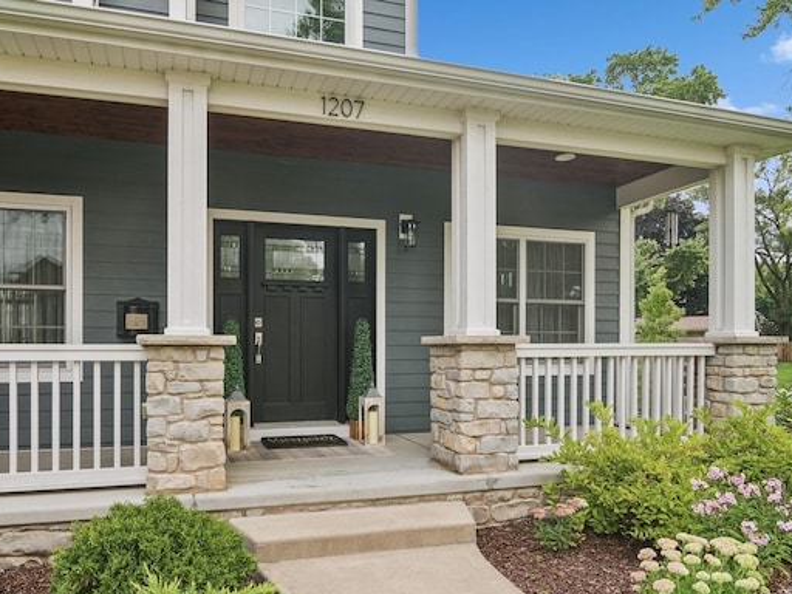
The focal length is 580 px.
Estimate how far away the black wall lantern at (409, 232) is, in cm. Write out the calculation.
Edge pixels: (409, 213), (408, 248)
Physical size ≈ 33.7 cm
Size in pixels = sqrt((409 - 408)^2 + (248 - 213)^2) = 35 px
Depth = focal length * physical size / size in pixels = 580 * 33.7 / 35 = 558.5 cm
